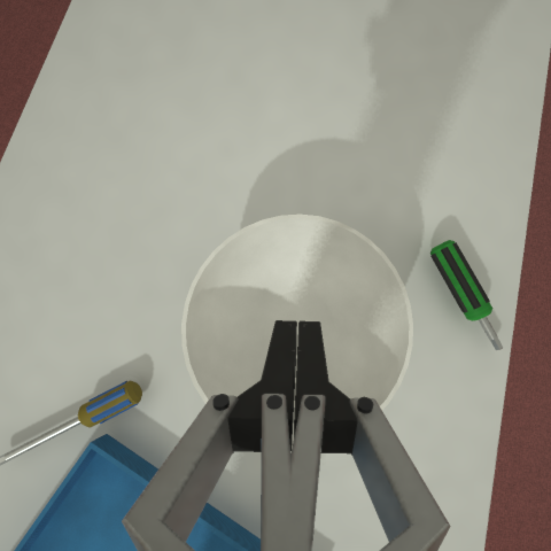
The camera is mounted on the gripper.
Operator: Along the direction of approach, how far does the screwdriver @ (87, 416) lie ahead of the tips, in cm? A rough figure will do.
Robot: roughly 7 centimeters
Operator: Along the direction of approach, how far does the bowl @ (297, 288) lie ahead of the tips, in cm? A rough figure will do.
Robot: roughly 15 centimeters
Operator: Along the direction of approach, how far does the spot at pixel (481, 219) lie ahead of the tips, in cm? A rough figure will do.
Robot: roughly 21 centimeters
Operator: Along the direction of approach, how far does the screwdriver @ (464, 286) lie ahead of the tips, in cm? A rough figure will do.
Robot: roughly 14 centimeters
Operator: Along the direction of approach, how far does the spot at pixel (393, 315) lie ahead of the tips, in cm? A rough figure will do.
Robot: roughly 10 centimeters
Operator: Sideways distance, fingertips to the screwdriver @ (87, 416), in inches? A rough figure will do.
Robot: 7 inches to the left
